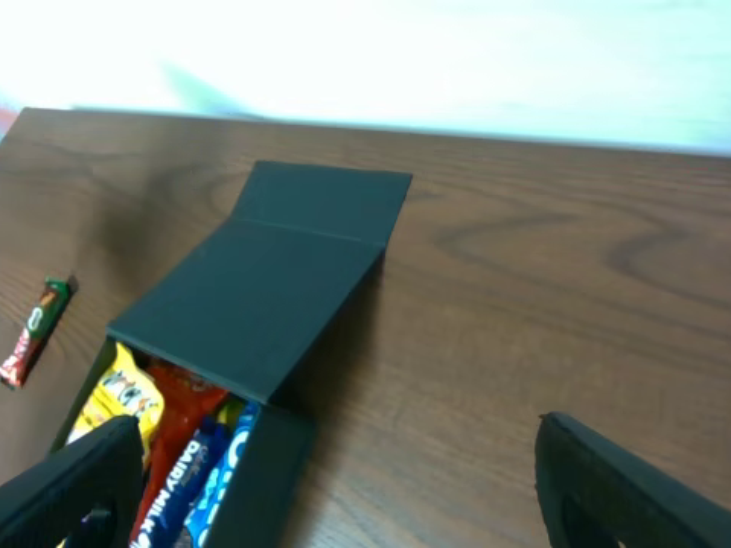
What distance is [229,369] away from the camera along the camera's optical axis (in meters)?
0.374

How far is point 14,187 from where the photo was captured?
79.5cm

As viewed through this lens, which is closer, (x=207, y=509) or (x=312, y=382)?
(x=207, y=509)

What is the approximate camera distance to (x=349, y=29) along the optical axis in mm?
435

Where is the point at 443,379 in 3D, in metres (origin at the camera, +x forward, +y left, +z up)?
(0.385, -0.059, -0.081)

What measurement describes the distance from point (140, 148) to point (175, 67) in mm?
141

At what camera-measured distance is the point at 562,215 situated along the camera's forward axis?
15.83 inches

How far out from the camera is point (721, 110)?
1.184 ft

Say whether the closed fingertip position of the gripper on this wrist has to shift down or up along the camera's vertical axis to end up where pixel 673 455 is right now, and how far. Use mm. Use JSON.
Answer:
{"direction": "down", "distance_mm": 76}

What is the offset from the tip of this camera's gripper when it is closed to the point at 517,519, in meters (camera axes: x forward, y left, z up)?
(0.235, -0.105, -0.127)

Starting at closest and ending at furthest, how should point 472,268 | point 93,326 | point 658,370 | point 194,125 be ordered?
point 658,370 < point 472,268 < point 93,326 < point 194,125

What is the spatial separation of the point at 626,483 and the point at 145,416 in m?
0.374

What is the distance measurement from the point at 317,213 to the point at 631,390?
309 millimetres

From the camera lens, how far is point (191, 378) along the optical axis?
1.394ft

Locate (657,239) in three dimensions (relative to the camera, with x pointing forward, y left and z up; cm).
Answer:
(36.7, -20.8, 2.5)

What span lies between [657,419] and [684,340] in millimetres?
55

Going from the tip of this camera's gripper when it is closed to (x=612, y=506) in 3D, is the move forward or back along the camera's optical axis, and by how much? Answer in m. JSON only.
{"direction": "back", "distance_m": 0.025}

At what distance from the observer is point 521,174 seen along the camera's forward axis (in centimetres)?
43.1

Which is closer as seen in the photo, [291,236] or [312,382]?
[312,382]

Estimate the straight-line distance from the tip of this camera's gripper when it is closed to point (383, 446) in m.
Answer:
0.305

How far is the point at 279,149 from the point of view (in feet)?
1.850

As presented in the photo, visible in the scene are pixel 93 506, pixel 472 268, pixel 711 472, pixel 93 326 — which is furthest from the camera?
pixel 93 326

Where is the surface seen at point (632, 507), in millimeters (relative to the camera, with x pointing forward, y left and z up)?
(67, -35, -30)

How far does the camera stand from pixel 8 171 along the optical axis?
829mm

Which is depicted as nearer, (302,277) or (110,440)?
(110,440)

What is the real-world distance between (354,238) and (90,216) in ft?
1.403

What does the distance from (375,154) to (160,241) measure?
0.283m
